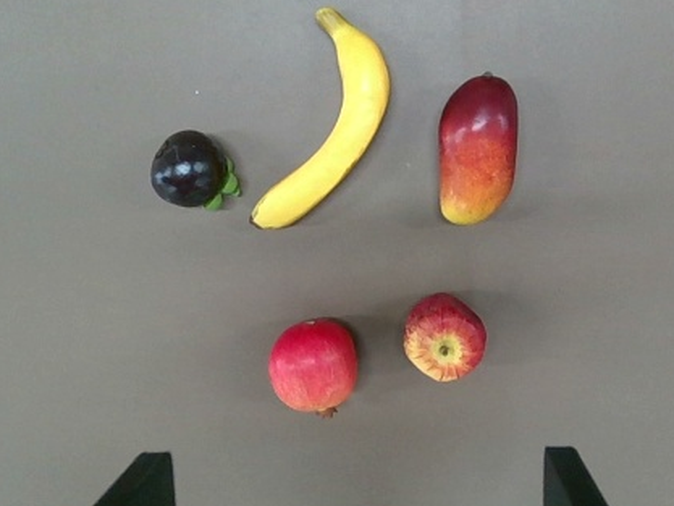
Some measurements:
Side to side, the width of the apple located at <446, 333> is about 7.1 cm.
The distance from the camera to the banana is 51.3 cm.
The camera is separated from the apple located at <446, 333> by 51.4 cm.
